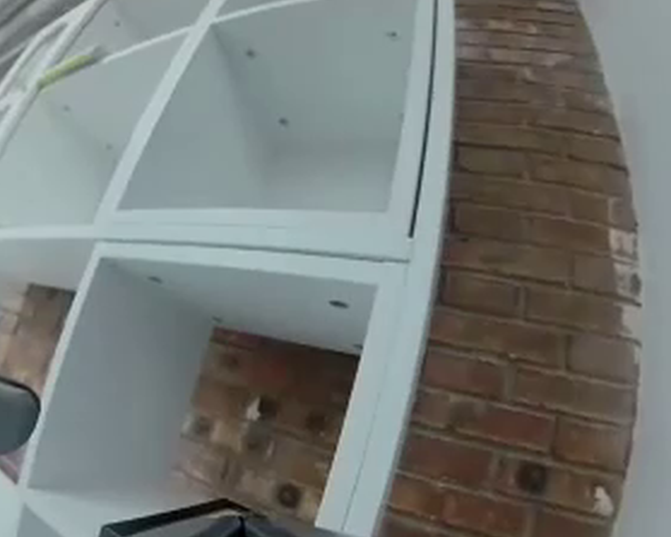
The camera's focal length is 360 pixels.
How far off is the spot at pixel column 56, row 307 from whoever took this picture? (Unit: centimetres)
approx. 70.8 centimeters
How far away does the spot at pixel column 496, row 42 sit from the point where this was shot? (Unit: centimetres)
approx. 74.8 centimeters
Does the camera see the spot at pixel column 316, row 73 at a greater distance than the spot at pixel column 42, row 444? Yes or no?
yes
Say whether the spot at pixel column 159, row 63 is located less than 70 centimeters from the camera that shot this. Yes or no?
yes
